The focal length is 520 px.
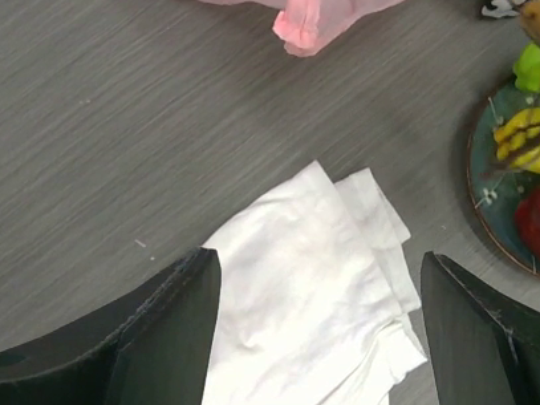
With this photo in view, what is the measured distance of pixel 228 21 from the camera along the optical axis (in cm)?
51.3

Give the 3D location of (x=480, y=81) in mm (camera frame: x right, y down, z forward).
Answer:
(204, -117, 484)

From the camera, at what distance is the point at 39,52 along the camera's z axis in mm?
522

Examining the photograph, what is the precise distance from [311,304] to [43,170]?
276 millimetres

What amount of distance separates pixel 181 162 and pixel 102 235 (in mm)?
96

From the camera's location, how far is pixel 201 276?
13.2cm

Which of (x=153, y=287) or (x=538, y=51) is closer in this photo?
(x=153, y=287)

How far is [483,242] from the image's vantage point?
46.0 centimetres

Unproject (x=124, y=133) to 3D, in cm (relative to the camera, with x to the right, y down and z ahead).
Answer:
(-13.5, -6.5, 50.3)

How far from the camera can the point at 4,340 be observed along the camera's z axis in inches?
19.03

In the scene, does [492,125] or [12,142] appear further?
[12,142]

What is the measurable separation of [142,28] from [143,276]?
238mm

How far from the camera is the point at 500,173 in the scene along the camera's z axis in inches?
17.81

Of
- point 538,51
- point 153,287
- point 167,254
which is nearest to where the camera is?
point 153,287

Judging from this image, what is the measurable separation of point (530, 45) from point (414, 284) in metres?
0.229

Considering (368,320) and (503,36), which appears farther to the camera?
(503,36)

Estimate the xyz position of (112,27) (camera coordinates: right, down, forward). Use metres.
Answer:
(-0.151, -0.170, 0.520)

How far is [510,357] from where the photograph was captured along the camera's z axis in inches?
2.99

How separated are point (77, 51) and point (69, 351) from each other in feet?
1.614

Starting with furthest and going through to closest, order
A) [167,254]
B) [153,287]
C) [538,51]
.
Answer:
[167,254], [538,51], [153,287]

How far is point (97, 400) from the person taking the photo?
75 mm

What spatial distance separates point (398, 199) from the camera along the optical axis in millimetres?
473

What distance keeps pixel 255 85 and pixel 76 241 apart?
21.7 cm
